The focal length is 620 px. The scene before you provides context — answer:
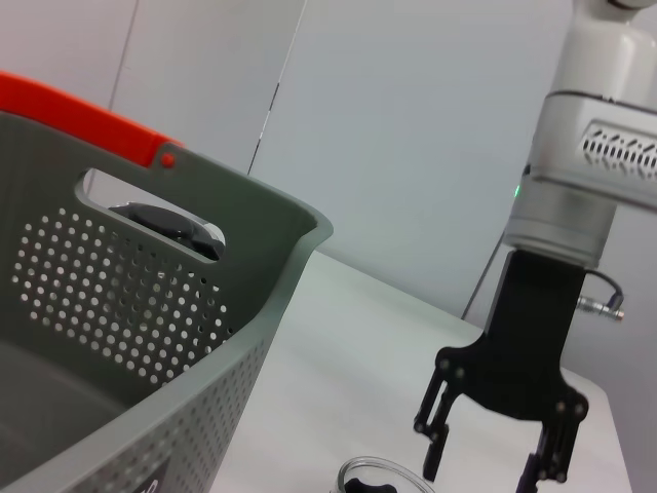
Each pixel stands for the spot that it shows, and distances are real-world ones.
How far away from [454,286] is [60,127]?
0.603 metres

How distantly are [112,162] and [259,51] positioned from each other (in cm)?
43.8

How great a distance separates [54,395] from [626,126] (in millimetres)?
392

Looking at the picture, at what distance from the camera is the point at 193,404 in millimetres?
249

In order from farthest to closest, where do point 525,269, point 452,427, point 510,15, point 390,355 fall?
point 510,15, point 390,355, point 452,427, point 525,269

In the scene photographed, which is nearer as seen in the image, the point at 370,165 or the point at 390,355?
the point at 390,355

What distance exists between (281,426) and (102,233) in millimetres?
202

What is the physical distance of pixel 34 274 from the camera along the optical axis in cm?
44.0

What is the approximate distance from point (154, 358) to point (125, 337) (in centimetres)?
2.6

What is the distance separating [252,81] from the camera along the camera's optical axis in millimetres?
817

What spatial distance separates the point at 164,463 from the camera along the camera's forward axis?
24.9 cm

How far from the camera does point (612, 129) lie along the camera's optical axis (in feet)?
1.104

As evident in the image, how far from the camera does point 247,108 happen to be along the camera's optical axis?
84.2cm

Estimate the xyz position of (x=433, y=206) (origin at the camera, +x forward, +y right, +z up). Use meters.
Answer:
(0.865, 0.154, 0.060)

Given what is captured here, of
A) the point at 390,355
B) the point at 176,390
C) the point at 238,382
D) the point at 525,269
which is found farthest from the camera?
the point at 390,355

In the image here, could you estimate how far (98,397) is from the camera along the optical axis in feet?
1.449

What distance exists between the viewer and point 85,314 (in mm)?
439

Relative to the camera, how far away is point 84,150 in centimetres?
41.7

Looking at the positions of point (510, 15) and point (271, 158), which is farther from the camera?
point (271, 158)

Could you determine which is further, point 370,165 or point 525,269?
point 370,165

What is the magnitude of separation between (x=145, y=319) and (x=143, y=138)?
0.122 metres

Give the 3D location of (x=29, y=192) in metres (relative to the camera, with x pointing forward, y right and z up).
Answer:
(0.427, -0.198, 0.039)

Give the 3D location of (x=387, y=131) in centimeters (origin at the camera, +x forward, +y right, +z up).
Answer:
(85.9, 9.0, 16.3)
